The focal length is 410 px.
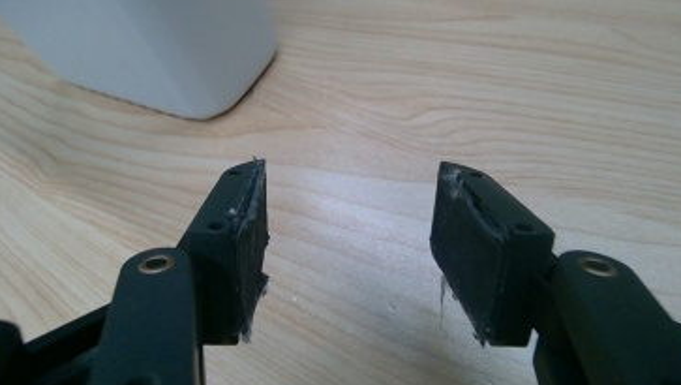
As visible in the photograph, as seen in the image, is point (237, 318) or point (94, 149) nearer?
point (237, 318)

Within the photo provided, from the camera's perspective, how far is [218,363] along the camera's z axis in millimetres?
132

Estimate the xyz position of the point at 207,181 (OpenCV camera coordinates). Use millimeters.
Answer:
(-59, -5, 176)

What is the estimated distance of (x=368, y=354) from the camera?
127 millimetres

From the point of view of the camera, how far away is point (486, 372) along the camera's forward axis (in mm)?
119

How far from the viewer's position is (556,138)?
15.8cm

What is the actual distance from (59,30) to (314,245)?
0.154 meters

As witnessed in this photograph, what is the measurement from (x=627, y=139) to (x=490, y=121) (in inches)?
1.86

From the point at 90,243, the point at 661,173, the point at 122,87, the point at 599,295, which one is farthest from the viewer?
the point at 122,87

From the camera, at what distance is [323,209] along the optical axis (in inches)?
6.21

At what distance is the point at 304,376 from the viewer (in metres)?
0.126

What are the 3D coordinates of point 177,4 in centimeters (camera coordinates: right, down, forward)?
(-6.2, -7.1, 14.8)

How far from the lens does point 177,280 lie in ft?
0.209

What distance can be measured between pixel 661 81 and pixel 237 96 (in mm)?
178

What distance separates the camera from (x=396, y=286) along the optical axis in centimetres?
13.7

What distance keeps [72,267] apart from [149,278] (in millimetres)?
129

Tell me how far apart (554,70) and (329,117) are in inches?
3.87

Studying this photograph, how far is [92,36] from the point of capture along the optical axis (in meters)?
0.167

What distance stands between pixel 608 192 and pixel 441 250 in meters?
0.080

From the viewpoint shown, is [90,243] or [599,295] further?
[90,243]

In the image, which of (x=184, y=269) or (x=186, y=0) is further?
(x=186, y=0)

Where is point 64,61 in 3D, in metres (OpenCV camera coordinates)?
(-0.147, -0.070, 0.206)

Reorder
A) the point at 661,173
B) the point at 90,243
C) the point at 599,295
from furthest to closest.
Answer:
the point at 90,243, the point at 661,173, the point at 599,295
